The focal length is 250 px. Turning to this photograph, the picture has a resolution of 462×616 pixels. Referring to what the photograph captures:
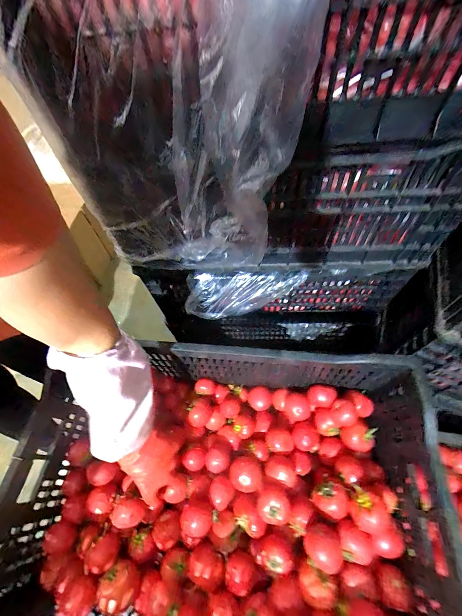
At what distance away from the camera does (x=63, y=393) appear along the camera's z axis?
1.490ft

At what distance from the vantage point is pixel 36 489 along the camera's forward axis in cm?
39.2

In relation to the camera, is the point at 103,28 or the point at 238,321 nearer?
the point at 103,28

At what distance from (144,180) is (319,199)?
0.253 meters

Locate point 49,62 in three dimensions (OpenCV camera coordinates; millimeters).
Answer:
(-175, -237, 241)

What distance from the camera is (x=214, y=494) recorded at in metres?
0.431

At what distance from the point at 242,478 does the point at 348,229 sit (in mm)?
467

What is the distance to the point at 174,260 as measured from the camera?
435mm

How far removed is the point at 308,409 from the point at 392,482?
0.554 feet

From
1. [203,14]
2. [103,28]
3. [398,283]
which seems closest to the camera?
[203,14]

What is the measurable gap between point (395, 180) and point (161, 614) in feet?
2.219

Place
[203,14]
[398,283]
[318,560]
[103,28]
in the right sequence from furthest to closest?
[398,283]
[318,560]
[103,28]
[203,14]

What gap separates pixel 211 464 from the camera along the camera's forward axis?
0.465m

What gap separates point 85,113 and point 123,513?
0.557 metres

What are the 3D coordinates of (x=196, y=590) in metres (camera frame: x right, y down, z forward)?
(-0.051, 0.420, 0.371)

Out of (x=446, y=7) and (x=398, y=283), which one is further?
(x=398, y=283)

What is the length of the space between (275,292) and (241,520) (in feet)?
1.339

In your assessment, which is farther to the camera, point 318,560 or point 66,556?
point 66,556

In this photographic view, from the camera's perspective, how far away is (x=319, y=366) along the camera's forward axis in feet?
1.367

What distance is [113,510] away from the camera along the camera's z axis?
1.329ft

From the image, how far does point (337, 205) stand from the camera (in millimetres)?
381

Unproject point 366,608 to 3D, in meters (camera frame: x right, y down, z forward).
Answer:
(0.176, 0.391, 0.324)

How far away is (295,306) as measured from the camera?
25.01 inches
